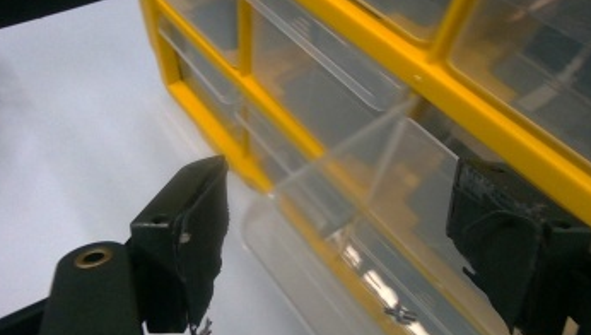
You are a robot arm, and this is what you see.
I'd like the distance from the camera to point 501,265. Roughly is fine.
Around 8 cm.
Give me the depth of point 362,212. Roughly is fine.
I'd estimate 21 cm.
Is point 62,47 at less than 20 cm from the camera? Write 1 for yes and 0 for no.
0
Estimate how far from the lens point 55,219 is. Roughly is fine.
Depth: 32 cm.
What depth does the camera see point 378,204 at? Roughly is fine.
Maybe 20 cm.
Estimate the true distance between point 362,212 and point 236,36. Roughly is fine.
14 cm or so.
